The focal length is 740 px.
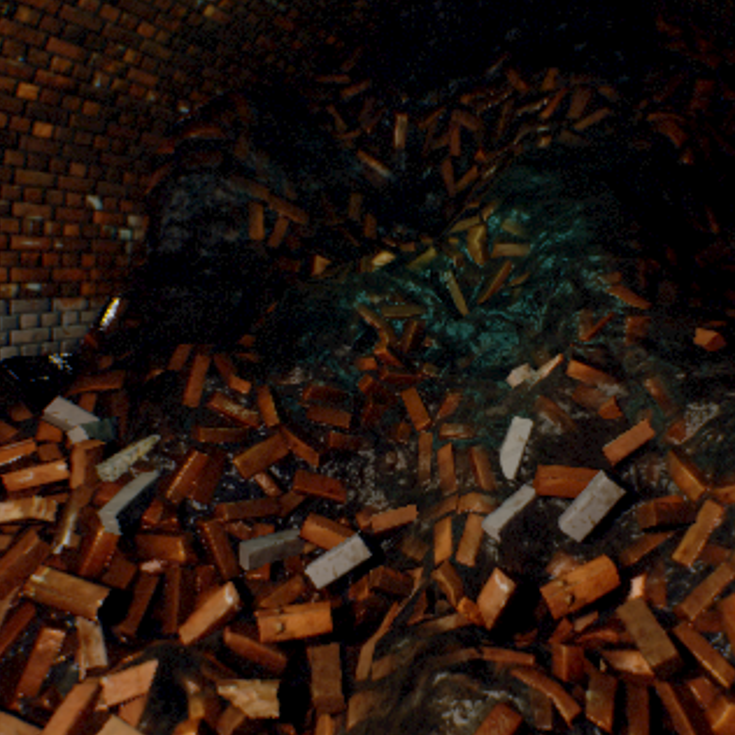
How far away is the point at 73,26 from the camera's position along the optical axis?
4.26 meters

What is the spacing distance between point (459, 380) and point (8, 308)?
2.65m

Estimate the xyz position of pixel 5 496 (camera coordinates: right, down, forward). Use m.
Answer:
(-1.74, 0.64, 3.75)

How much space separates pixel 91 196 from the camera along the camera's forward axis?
4.95 m

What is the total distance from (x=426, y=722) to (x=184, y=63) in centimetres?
435

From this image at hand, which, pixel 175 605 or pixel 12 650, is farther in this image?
pixel 175 605

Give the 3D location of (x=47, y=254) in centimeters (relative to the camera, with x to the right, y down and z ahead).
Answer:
(-192, -67, 472)

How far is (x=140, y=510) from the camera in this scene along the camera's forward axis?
3.51m

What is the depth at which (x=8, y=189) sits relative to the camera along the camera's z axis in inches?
172

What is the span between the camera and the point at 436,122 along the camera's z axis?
5.78m

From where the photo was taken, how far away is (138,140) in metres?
5.15

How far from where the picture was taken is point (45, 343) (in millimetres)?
4803

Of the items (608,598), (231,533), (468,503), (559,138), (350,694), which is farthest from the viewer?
(559,138)

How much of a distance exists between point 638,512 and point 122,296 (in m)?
3.73

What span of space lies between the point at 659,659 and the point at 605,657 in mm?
223

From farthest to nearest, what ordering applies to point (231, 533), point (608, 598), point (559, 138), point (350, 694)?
1. point (559, 138)
2. point (231, 533)
3. point (608, 598)
4. point (350, 694)

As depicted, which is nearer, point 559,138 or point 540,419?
point 540,419

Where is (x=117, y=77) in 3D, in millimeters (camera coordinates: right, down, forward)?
(-1494, -1746, 4728)

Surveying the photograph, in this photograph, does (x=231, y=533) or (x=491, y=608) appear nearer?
(x=491, y=608)

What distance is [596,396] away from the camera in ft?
11.4

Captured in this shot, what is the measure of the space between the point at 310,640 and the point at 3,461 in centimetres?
177

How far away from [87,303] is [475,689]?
3702mm

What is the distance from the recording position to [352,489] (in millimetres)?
3866
